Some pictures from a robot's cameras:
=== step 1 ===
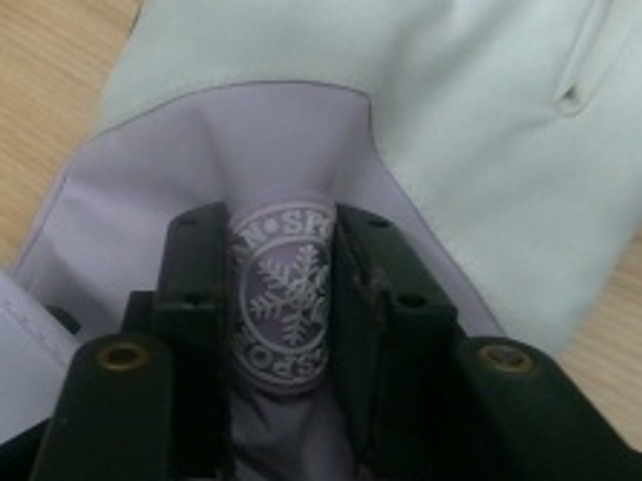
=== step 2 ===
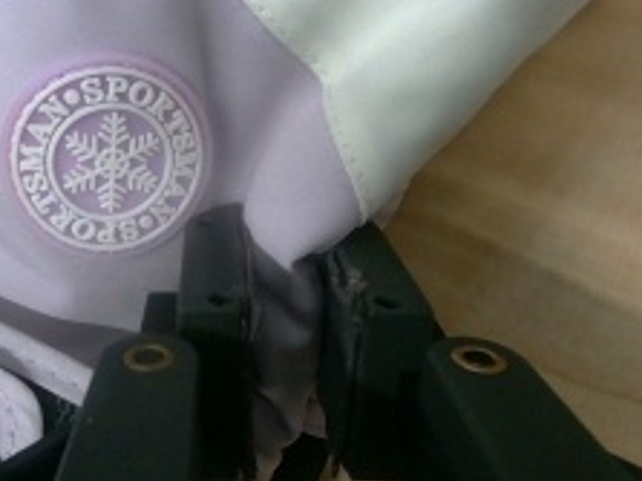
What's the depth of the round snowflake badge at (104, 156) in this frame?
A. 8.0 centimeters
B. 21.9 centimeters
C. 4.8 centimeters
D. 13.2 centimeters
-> A
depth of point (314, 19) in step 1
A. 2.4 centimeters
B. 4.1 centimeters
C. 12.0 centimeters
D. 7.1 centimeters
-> C
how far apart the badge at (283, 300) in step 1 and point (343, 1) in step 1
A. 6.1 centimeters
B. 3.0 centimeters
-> A
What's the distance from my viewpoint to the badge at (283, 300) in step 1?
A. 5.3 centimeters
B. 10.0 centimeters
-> B
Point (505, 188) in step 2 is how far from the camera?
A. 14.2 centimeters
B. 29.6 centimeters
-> A
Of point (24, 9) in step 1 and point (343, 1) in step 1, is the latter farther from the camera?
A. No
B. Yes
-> A
